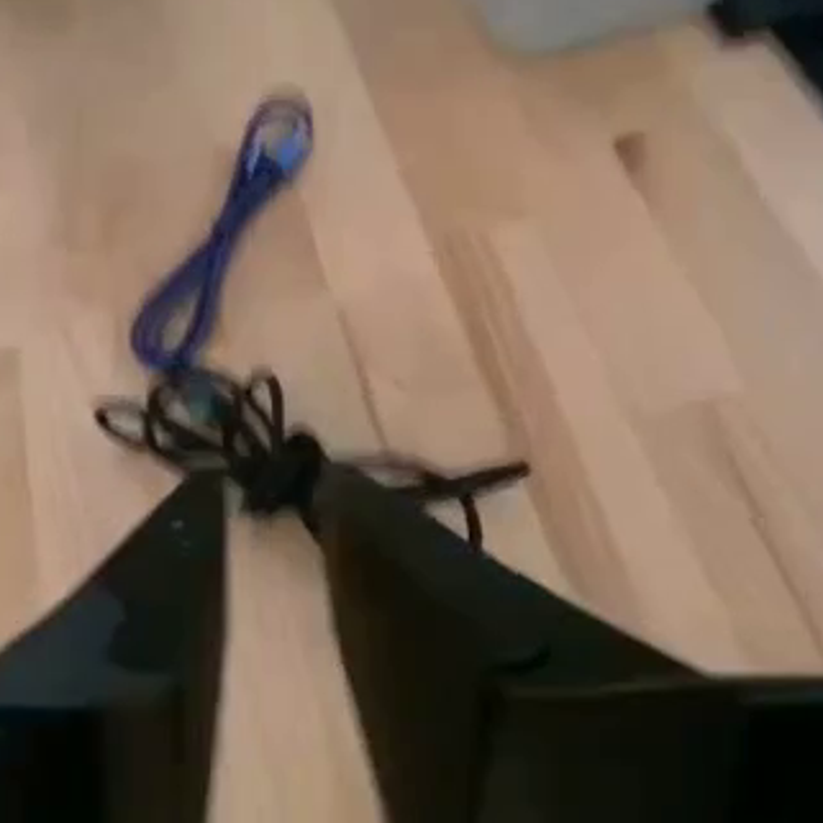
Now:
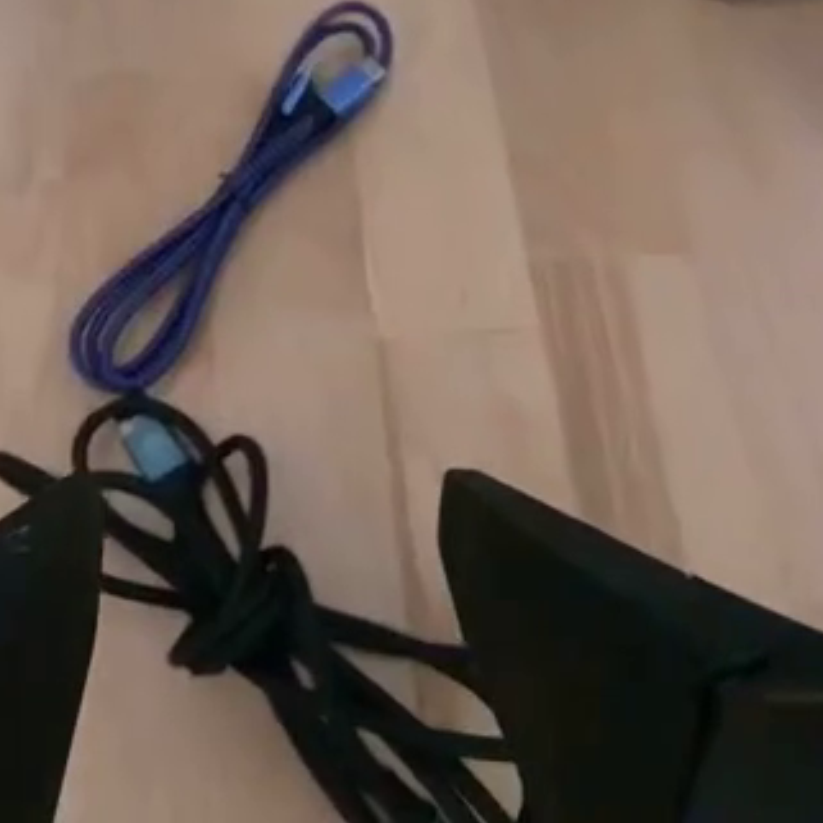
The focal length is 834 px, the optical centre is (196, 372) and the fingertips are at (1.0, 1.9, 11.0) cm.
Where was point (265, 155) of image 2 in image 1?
[239, 201]
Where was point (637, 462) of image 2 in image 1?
[518, 356]
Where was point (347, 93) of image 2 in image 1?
[287, 155]
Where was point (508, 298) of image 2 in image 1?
[417, 262]
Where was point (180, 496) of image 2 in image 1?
[225, 419]
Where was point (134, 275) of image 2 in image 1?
[165, 291]
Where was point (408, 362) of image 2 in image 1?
[359, 315]
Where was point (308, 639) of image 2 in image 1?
[325, 477]
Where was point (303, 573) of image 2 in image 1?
[316, 442]
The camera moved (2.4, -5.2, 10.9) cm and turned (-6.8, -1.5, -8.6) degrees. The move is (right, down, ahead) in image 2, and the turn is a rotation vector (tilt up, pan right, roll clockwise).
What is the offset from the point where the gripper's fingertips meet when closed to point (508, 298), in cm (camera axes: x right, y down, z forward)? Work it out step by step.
In image 1: (417, 262)
Lens distortion: small
Corrected for the turn = (417, 262) rotated by (6.8, 1.5, 8.6) degrees = (467, 196)
Disparity in y = 196 − 298 = -102 px
Pixels from centre = 196 − 372 = -176 px
Depth = (focal length × move down − pixels from centre × move ahead) ÷ disparity = (834 × (-5.2) − (-176) × 10.9) ÷ (-102) = (-4336.8 − (-1918.4)) ÷ (-102) = -2418.4 ÷ (-102) = 23.7 cm
Right of the camera = (x − centre x) × depth ÷ focal length = (508 − 196) × 23.7 ÷ 834 = 8.9 cm
Down from the camera = (y − centre y) × depth ÷ focal length = (298 − 372) × 23.7 ÷ 834 = -2.1 cm
From the fingertips = (right, down, depth) − fingertips = (8.9, -2.1, 23.7) − (1.0, 1.9, 11.0) = (7.9, -4.0, 12.7) cm
Would closing now pinch that exact spot? no
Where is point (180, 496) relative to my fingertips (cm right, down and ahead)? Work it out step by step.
In image 1: (225, 419)
Lens distortion: small
Corrected for the turn = (225, 419) rotated by (6.8, 1.5, 8.6) degrees = (247, 326)
Disparity in y = 326 − 496 = -170 px
Pixels from centre = 326 − 372 = -46 px
Depth = (focal length × move down − pixels from centre × move ahead) ÷ disparity = (834 × (-5.2) − (-46) × 10.9) ÷ (-170) = (-4336.8 − (-501.4)) ÷ (-170) = -3835.4 ÷ (-170) = 22.6 cm
Right of the camera = (x − centre x) × depth ÷ focal length = (180 − 196) × 22.6 ÷ 834 = -0.4 cm
Down from the camera = (y − centre y) × depth ÷ focal length = (496 − 372) × 22.6 ÷ 834 = 3.4 cm
From the fingertips = (right, down, depth) − fingertips = (-0.4, 3.4, 22.6) − (1.0, 1.9, 11.0) = (-1.4, 1.5, 11.6) cm
Would closing now pinch that exact spot? no
